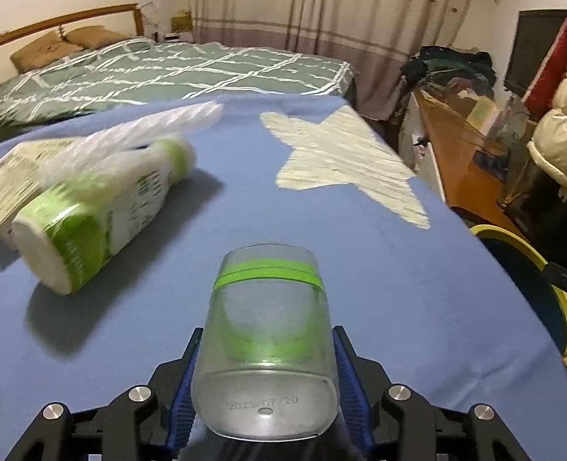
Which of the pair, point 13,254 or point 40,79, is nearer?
point 13,254

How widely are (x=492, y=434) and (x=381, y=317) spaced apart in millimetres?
120

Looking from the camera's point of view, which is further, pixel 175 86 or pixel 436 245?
pixel 175 86

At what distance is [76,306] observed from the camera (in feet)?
0.464

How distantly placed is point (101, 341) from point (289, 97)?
1.211ft

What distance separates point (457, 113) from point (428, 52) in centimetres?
93.1

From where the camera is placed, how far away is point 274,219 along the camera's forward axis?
222mm

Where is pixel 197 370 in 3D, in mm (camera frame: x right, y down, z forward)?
(-25, 41, 79)

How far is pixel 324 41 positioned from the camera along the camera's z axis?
2.476m

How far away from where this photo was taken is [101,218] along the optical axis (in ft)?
0.464

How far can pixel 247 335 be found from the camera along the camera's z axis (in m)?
0.084

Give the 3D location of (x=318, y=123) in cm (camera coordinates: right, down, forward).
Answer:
(4.6, -13.7, 36.5)

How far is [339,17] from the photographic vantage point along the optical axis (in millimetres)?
2293

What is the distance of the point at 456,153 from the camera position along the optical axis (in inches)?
37.15

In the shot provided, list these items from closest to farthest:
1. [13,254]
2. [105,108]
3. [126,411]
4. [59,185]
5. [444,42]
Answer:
[126,411] → [59,185] → [13,254] → [105,108] → [444,42]

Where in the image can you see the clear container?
[267, 347]

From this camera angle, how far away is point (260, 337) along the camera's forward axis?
0.084 meters

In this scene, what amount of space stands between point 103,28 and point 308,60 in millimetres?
1728
